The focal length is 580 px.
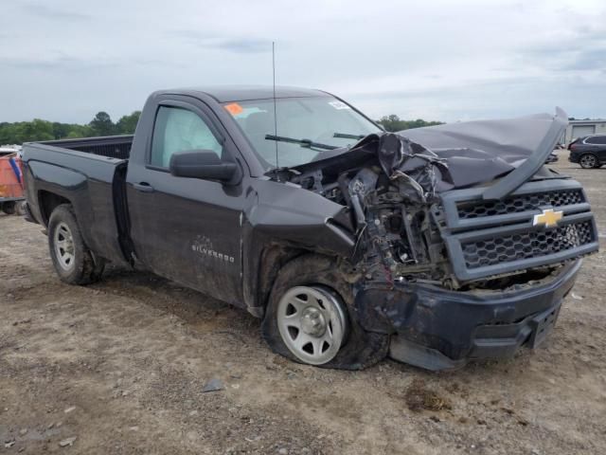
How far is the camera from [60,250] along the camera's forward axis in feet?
20.6

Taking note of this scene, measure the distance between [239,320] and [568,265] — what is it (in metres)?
2.54

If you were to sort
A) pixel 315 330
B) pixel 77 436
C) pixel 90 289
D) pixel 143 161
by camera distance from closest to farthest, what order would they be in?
1. pixel 77 436
2. pixel 315 330
3. pixel 143 161
4. pixel 90 289

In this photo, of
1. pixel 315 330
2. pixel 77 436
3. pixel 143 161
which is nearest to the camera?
pixel 77 436

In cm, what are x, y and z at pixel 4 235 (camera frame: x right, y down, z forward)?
(-489, 13, 954)

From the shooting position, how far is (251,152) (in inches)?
160

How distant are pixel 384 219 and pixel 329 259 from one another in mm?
442

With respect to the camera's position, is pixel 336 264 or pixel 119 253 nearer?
pixel 336 264

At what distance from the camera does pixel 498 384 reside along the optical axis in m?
3.63

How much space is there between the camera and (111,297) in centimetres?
570

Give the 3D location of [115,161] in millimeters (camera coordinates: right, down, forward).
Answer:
(-1653, -582, 5156)

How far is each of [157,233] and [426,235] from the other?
7.70ft

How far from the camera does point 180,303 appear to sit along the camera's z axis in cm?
538

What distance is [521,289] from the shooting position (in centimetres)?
335

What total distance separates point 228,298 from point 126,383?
3.06 feet

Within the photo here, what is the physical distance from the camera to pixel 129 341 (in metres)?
4.49

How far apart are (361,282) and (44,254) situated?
5.73 m

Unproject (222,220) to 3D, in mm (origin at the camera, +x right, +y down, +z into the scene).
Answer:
(-558, -50, 4070)

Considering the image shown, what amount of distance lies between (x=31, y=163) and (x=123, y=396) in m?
3.72

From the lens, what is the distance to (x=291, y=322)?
3.89m

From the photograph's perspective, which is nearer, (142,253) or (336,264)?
(336,264)

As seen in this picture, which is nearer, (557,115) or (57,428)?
(57,428)

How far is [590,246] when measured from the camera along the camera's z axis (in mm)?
3777
